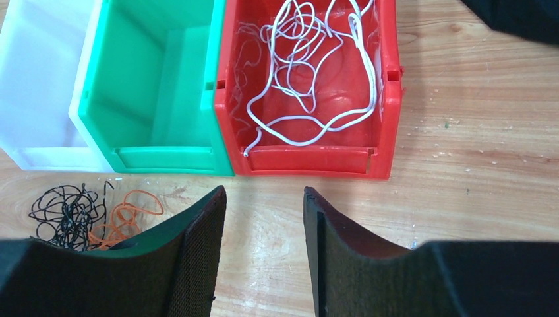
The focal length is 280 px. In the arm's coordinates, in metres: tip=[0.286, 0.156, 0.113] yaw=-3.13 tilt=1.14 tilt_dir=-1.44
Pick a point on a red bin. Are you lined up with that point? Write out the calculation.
Red bin: at (352, 153)
Where the gripper would land if it went straight down: (300, 209)
Gap right in the picture ≈ 0.046 m
Gap up in the picture ≈ 0.034 m
Picture right, in the arm's axes = (cos(yaw), sin(yaw)) = (cos(-3.13), sin(-3.13)) = (-1.000, -0.012)
Picture up, in the arm's axes = (-sin(yaw), cos(yaw)) = (0.012, -1.000)
Move = gap right * picture right + gap up * picture up = 0.046 * (-1.000, -0.012) + 0.034 * (0.012, -1.000) = (-0.046, -0.035) m
Goal = tip + move = (0.286, 0.156) + (-0.046, -0.035) = (0.240, 0.121) m
Distance to move = sqrt((-0.046)^2 + (-0.035)^2) = 0.058 m
Lined up (within 0.02 m)? 0.058 >= 0.02, so no
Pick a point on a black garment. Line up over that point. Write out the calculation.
Black garment: at (523, 18)
Where the gripper would land if it went straight down: (300, 209)
Gap right in the picture ≈ 0.178 m
Gap up in the picture ≈ 0.135 m
Picture right, in the arm's axes = (cos(yaw), sin(yaw)) = (cos(-3.13), sin(-3.13)) = (-1.000, -0.012)
Picture up, in the arm's axes = (-sin(yaw), cos(yaw)) = (0.012, -1.000)
Move = gap right * picture right + gap up * picture up = 0.178 * (-1.000, -0.012) + 0.135 * (0.012, -1.000) = (-0.176, -0.137) m
Goal = tip + move = (0.286, 0.156) + (-0.176, -0.137) = (0.110, 0.019) m
Distance to move = sqrt((-0.176)^2 + (-0.137)^2) = 0.223 m
Lined up before moving (within 0.02 m)? 0.223 >= 0.02, so no
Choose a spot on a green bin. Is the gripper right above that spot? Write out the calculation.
Green bin: at (146, 113)
Where the gripper would land if it went straight down: (300, 209)
Gap right in the picture ≈ -0.154 m
Gap up in the picture ≈ 0.098 m
Picture right, in the arm's axes = (cos(yaw), sin(yaw)) = (cos(-3.13), sin(-3.13)) = (-1.000, -0.012)
Picture up, in the arm's axes = (-sin(yaw), cos(yaw)) = (0.012, -1.000)
Move = gap right * picture right + gap up * picture up = -0.154 * (-1.000, -0.012) + 0.098 * (0.012, -1.000) = (0.155, -0.096) m
Goal = tip + move = (0.286, 0.156) + (0.155, -0.096) = (0.441, 0.060) m
Distance to move = sqrt(0.155^2 + (-0.096)^2) = 0.182 m
Lined up (within 0.02 m)? 0.182 >= 0.02, so no
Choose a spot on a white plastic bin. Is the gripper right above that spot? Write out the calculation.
White plastic bin: at (39, 121)
Where the gripper would land if it went straight down: (300, 209)
Gap right in the picture ≈ -0.274 m
Gap up in the picture ≈ 0.094 m
Picture right, in the arm's axes = (cos(yaw), sin(yaw)) = (cos(-3.13), sin(-3.13)) = (-1.000, -0.012)
Picture up, in the arm's axes = (-sin(yaw), cos(yaw)) = (0.012, -1.000)
Move = gap right * picture right + gap up * picture up = -0.274 * (-1.000, -0.012) + 0.094 * (0.012, -1.000) = (0.275, -0.091) m
Goal = tip + move = (0.286, 0.156) + (0.275, -0.091) = (0.561, 0.065) m
Distance to move = sqrt(0.275^2 + (-0.091)^2) = 0.290 m
Lined up (within 0.02 m)? 0.290 >= 0.02, so no
